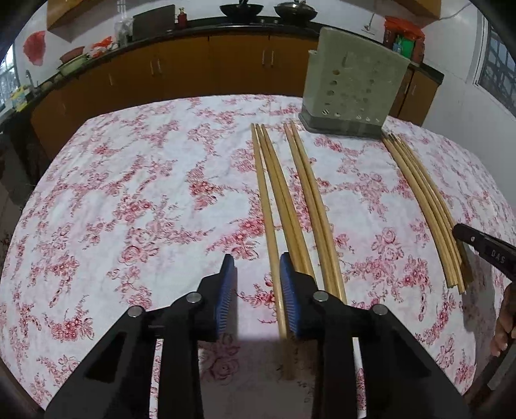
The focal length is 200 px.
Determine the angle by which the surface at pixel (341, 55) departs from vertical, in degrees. Roughly 7°.
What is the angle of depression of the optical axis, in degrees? Roughly 53°.
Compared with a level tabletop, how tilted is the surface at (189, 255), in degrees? Roughly 0°.
